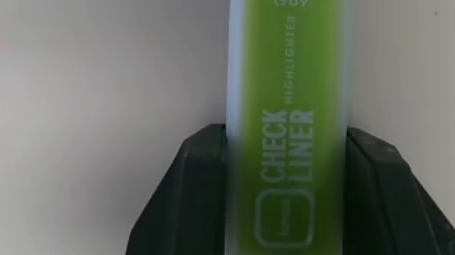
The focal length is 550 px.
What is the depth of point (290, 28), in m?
0.11
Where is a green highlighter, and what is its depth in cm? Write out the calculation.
Pixel: (287, 71)
Opposite edges: (227, 138), (344, 140)
Span in pixels = √((344 - 227)² + (140 - 138)²) = 117 px
Physical span ≈ 2.3 cm
Distance from the camera = focal length × physical span / span in pixels = 550 × 2.3 / 117 = 10.8 cm
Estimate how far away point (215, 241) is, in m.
0.08
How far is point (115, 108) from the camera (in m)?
0.12
